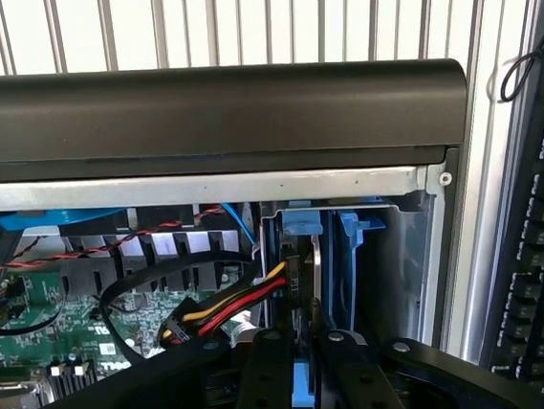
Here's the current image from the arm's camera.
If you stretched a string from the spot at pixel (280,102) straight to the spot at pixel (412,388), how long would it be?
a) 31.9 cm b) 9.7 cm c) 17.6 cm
b
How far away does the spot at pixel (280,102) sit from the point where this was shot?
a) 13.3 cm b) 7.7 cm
a
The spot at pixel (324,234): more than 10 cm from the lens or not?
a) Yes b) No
a
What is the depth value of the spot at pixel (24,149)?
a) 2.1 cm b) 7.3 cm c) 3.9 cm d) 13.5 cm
d
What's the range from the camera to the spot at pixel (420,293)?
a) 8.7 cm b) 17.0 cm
b
